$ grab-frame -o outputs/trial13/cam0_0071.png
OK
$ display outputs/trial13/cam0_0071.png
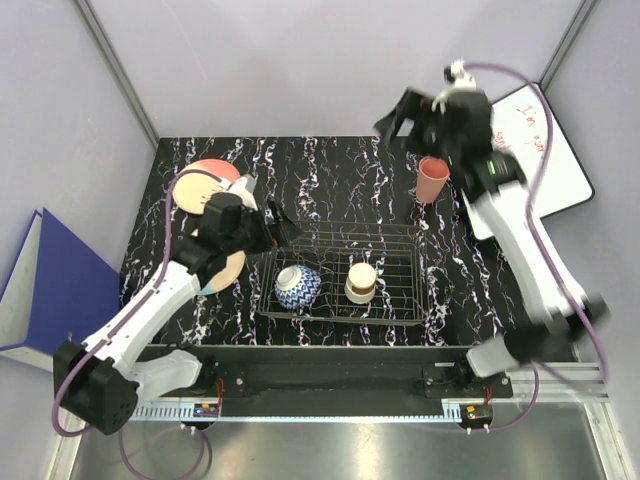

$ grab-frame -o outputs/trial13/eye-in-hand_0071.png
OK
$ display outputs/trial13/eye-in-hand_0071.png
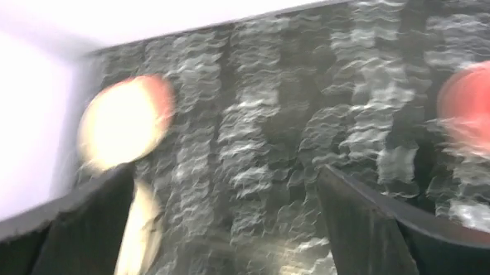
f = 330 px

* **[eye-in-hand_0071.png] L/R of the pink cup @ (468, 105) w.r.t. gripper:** Right
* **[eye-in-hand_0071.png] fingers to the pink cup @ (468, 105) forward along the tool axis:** 8.8 in
